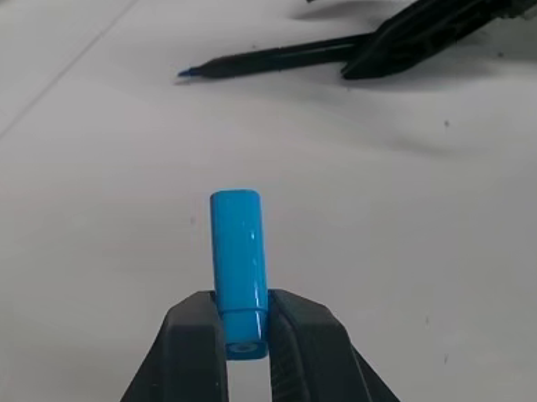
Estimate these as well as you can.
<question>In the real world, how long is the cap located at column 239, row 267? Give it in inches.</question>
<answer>It measures roughly 1.3 inches.</answer>
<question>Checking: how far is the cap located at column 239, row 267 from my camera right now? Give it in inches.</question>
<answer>I'd say 3.9 inches.</answer>
